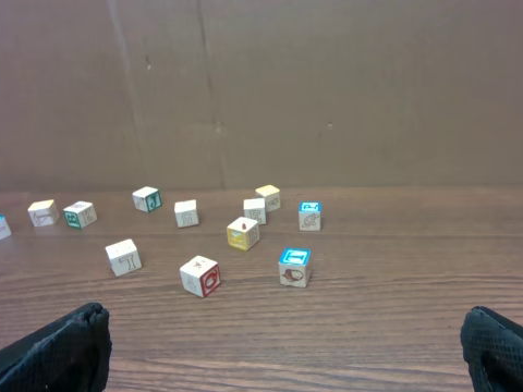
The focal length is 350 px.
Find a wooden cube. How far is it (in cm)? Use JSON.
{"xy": [199, 272], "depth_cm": 37.7}
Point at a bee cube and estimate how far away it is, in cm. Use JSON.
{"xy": [293, 262], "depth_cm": 38.4}
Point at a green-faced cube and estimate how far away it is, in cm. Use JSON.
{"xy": [81, 213], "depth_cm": 53.3}
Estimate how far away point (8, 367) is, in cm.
6.3
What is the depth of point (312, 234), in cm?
49.2
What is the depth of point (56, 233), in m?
0.528
